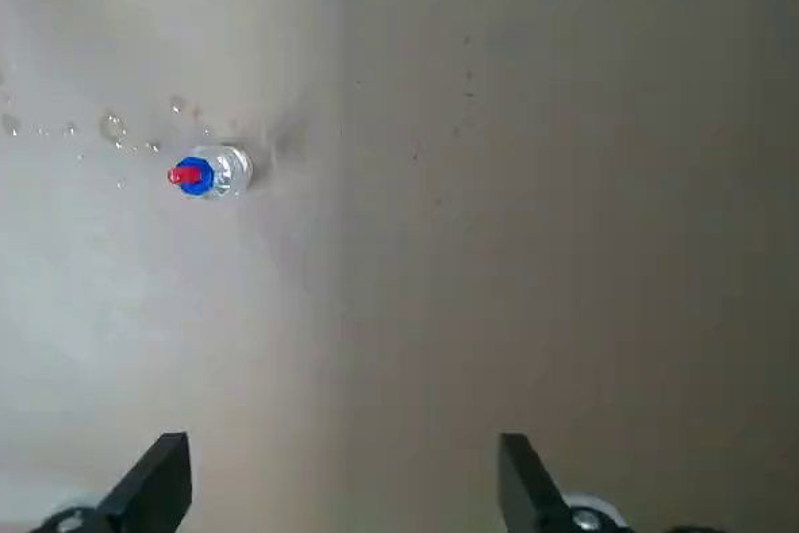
The horizontal and vertical correction to target the dropper bottle at 210,175 is 148 millimetres to the left and 91 millimetres up.
The forward offset of the dropper bottle at 210,175 from the gripper's fingertips along the approach axis is 341 millimetres.
